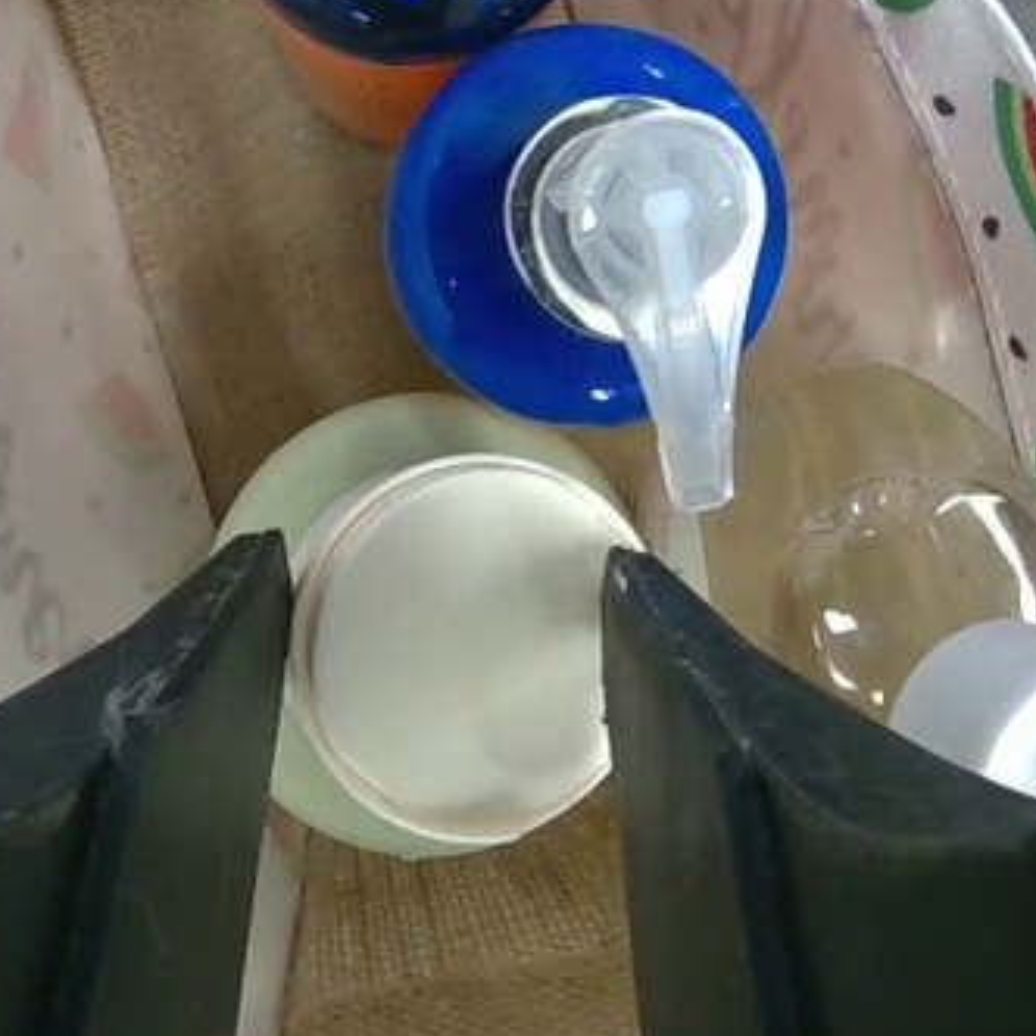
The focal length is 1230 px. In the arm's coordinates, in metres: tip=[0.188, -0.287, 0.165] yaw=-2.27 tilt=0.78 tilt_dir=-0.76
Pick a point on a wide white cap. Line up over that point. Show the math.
Wide white cap: pixel (447, 644)
Spot straight below the gripper: (441, 571)
Error right in the image ≈ 0.001 m
Error up in the image ≈ -0.009 m
Image right, in the arm's axes = (cos(yaw), sin(yaw)) = (cos(-2.27), sin(-2.27)) = (-0.644, -0.765)
Image up, in the arm's axes = (-sin(yaw), cos(yaw)) = (0.765, -0.644)
Move = error right × image right + error up × image up = 0.001 × (-0.644, -0.765) + (-0.009) × (0.765, -0.644) = (-0.008, 0.005) m
Target = tip + move = (0.188, -0.287) + (-0.008, 0.005) = (0.180, -0.282) m
Length of the move = √((-0.008)² + 0.005²) = 0.009 m
Lined up before moving (within 0.02 m)? 0.009 < 0.02, so yes
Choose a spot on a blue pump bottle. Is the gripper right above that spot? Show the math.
Blue pump bottle: pixel (588, 195)
Spot straight below the gripper: (441, 571)
Error right in the image ≈ 0.013 m
Error up in the image ≈ 0.044 m
Image right, in the arm's axes = (cos(yaw), sin(yaw)) = (cos(-2.27), sin(-2.27)) = (-0.644, -0.765)
Image up, in the arm's axes = (-sin(yaw), cos(yaw)) = (0.765, -0.644)
Move = error right × image right + error up × image up = 0.013 × (-0.644, -0.765) + 0.044 × (0.765, -0.644) = (0.025, -0.038) m
Target = tip + move = (0.188, -0.287) + (0.025, -0.038) = (0.213, -0.325) m
Length of the move = √(0.025² + (-0.038)²) = 0.045 m
Lined up (within 0.02 m)? 0.045 ≥ 0.02, so no
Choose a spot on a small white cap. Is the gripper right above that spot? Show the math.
Small white cap: pixel (1025, 706)
Spot straight below the gripper: (441, 571)
Error right in the image ≈ 0.060 m
Error up in the image ≈ -0.009 m
Image right, in the arm's axes = (cos(yaw), sin(yaw)) = (cos(-2.27), sin(-2.27)) = (-0.644, -0.765)
Image up, in the arm's axes = (-sin(yaw), cos(yaw)) = (0.765, -0.644)
Move = error right × image right + error up × image up = 0.060 × (-0.644, -0.765) + (-0.009) × (0.765, -0.644) = (-0.046, -0.040) m
Target = tip + move = (0.188, -0.287) + (-0.046, -0.040) = (0.142, -0.327) m
Length of the move = √((-0.046)² + (-0.040)²) = 0.061 m
Lined up (within 0.02 m)? 0.061 ≥ 0.02, so no
